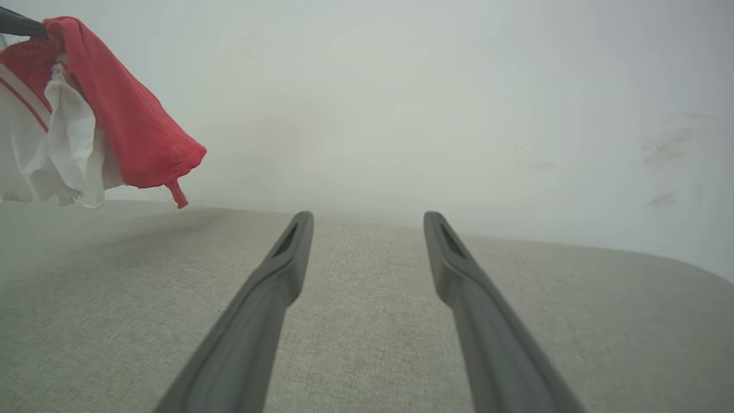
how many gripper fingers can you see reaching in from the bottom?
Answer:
there are two gripper fingers.
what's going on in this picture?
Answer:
a gripper's two grey fingers point out over a plain greyish surface with a pale wall behind it, while some red and white fabric hangs from something dark at the upper left.
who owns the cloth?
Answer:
can't tell from the photo.
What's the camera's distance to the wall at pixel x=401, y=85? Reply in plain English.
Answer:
Seen from the camera, the wall at pixel x=401, y=85 lies at a depth of 48.6 cm.
